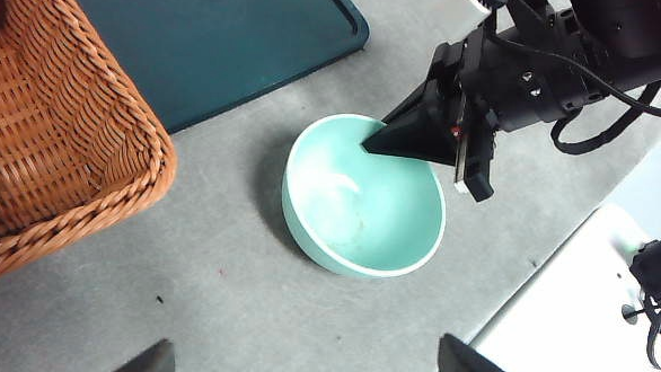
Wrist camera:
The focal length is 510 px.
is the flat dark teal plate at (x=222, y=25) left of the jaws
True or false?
true
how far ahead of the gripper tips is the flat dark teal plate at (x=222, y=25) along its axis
approximately 34.6 cm
